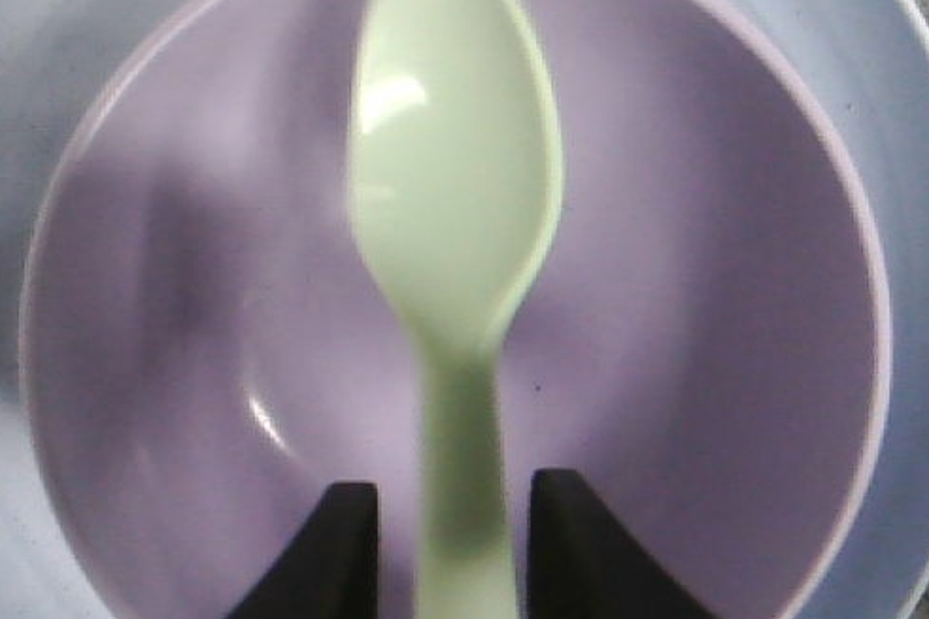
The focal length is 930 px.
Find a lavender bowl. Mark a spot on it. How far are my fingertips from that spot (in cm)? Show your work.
Where the fingertips would meet: at (450, 533), depth ≈ 12.0 cm
Lavender bowl: at (216, 363), depth ≈ 18.8 cm
Ahead = object depth − fingertip depth = 18.8 − 12.0 = 6.8 cm
Right of the fingertips ≈ -4.7 cm
Down from the fingertips ≈ -1.8 cm
Distance = √(ahead² + right² + down²) = √(6.8² + (-4.7)² + (-1.8)²) = 8.5 cm
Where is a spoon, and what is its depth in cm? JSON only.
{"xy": [456, 146], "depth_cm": 15.0}
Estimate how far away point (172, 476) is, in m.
0.17
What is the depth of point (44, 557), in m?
0.19
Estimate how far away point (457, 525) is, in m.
0.12
